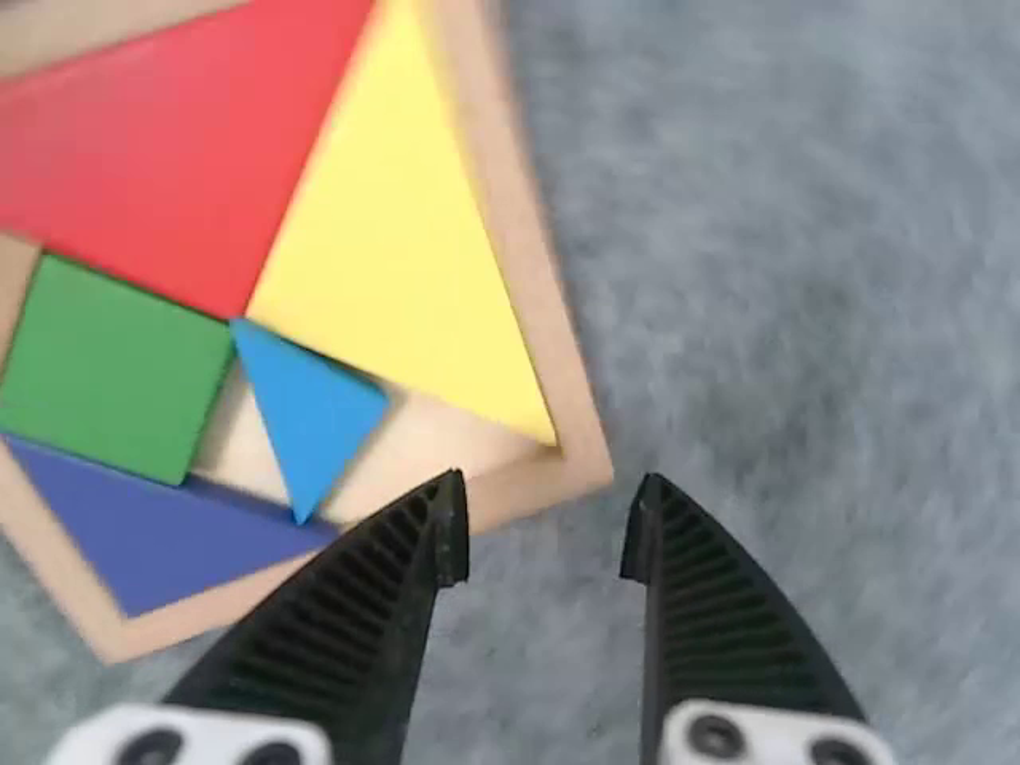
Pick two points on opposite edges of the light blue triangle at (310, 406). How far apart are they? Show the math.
Physical size ≈ 2.5 cm
Endpoints: (265, 422), (374, 384)
Apparent size = √((374 - 265)² + (422 - 384)²) = 115 px
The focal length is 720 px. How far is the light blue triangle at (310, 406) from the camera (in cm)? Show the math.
Distance from the camera = focal length · physical size / apparent size = 720 · 2.5 / 115 = 15.7 cm
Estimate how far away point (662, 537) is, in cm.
10.9
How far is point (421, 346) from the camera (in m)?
0.160
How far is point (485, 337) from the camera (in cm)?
16.2
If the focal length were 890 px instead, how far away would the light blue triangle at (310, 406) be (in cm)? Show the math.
Distance from the camera = focal length · physical size / apparent size = 890 · 2.5 / 115 = 19.3 cm
